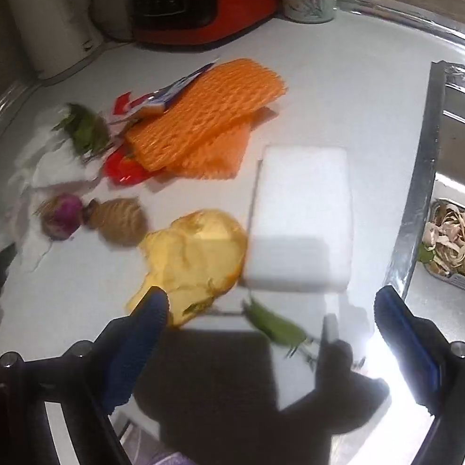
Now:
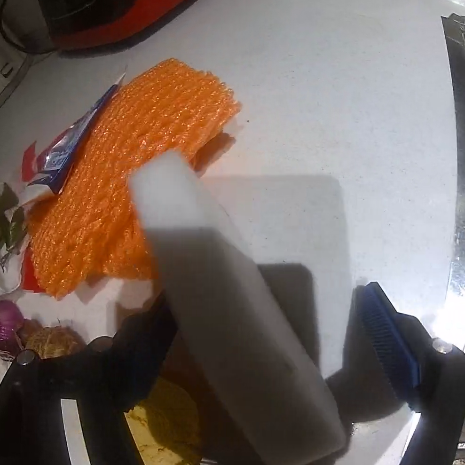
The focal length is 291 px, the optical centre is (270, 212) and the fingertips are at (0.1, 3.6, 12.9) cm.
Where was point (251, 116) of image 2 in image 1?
[289, 103]
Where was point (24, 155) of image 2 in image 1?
[116, 100]
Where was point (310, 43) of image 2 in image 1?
[332, 70]
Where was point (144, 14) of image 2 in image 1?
[219, 29]
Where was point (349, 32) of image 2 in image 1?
[360, 66]
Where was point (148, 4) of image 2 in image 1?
[222, 23]
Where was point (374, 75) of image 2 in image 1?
[372, 94]
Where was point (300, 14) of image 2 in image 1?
[329, 50]
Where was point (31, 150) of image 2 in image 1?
[124, 97]
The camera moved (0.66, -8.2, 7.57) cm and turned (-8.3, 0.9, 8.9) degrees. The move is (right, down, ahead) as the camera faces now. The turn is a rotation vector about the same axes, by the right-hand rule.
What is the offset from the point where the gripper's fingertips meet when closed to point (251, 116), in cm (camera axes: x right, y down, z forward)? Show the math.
In image 1: (289, 103)
Lens distortion: too large to triangulate
Depth by eye ≈ 16.7 cm
Right of the camera ≈ -1.1 cm
Down from the camera ≈ -5.8 cm
Offset = (right, down, depth) − fingertips = (-1.1, -5.8, 16.7) − (0.1, 3.6, 12.9) = (-1.2, -9.4, 3.8) cm
Is that point where the fingertips would close? no
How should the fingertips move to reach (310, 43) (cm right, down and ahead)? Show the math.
In image 1: (332, 70)
Lens distortion: too large to triangulate
Depth by eye ≈ 19.0 cm
Right of the camera ≈ 3.0 cm
Down from the camera ≈ -12.7 cm
Offset = (right, down, depth) − fingertips = (3.0, -12.7, 19.0) − (0.1, 3.6, 12.9) = (2.9, -16.3, 6.1) cm
Is that point where the fingertips would close? no
